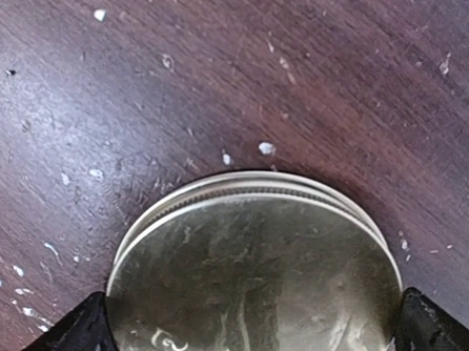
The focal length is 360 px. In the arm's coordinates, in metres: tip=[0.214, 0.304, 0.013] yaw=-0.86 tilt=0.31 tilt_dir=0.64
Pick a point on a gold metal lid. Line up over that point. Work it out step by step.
Gold metal lid: pixel (255, 273)
Going straight down, the gripper lands at: (254, 314)
Gap right in the image ≈ 0.000 m
Gap up in the image ≈ 0.020 m
Image right, in the arm's axes = (cos(yaw), sin(yaw)) = (cos(-0.86), sin(-0.86)) = (0.652, -0.758)
Image up, in the arm's axes = (-sin(yaw), cos(yaw)) = (0.758, 0.652)
Move = gap right × image right + gap up × image up = 0.000 × (0.652, -0.758) + 0.020 × (0.758, 0.652) = (0.015, 0.013) m
Goal = tip + move = (0.214, 0.304) + (0.015, 0.013) = (0.229, 0.317) m
Distance to move = √(0.015² + 0.013²) = 0.01985 m
Lined up to begin with (within 0.02 m)? 0.01985 < 0.02, so yes
